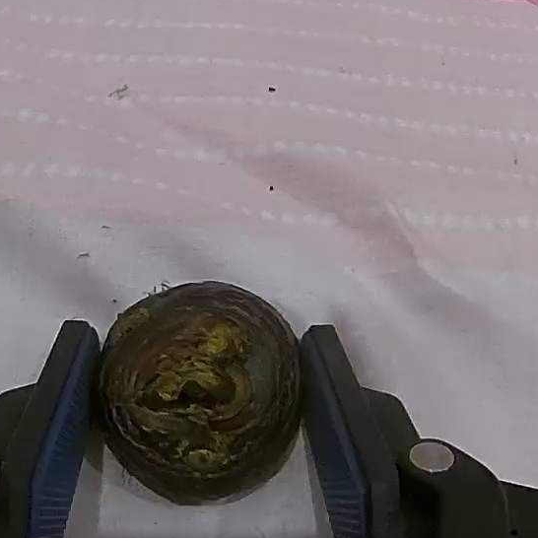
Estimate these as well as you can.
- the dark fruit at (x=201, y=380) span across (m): 0.036
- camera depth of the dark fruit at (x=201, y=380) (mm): 98
